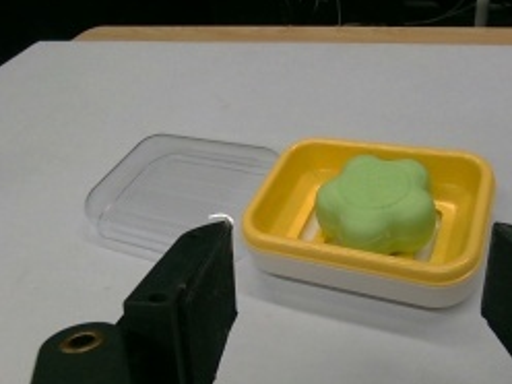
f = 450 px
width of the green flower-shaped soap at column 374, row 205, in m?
0.062m
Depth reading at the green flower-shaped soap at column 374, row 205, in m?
0.227m
